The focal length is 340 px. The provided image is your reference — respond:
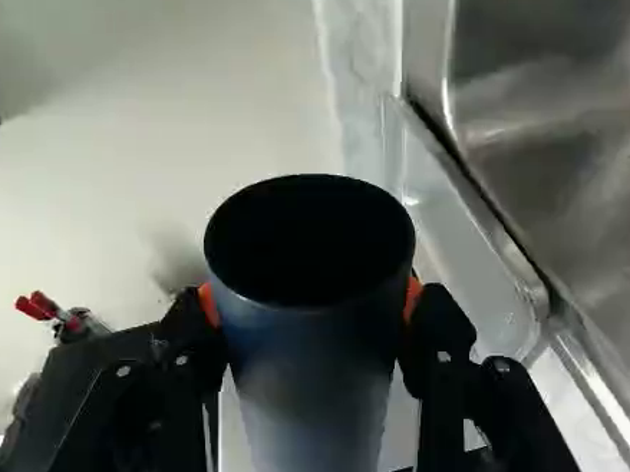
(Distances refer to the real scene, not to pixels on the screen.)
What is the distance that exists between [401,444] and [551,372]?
0.184m

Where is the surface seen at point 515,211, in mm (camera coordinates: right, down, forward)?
(167, -21, 287)

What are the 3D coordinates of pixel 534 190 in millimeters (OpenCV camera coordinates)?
(190, -40, 296)

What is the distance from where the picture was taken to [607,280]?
0.793ft

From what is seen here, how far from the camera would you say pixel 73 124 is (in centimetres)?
44.8

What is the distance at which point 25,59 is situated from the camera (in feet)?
1.246

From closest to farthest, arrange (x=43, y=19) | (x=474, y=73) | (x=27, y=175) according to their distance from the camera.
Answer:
(x=474, y=73), (x=43, y=19), (x=27, y=175)

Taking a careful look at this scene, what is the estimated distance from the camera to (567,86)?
32.2cm

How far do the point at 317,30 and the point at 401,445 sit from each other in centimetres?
47.9

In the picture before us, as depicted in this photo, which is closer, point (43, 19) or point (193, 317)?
point (193, 317)

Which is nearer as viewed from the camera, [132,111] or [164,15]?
[164,15]

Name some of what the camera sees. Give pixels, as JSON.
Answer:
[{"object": "dark blue cup", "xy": [319, 412]}]

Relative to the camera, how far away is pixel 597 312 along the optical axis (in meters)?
0.230

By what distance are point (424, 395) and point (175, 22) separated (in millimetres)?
446

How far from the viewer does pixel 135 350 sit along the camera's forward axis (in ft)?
1.772

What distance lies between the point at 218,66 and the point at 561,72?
380mm

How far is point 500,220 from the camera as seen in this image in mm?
292

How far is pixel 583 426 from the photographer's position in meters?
0.258
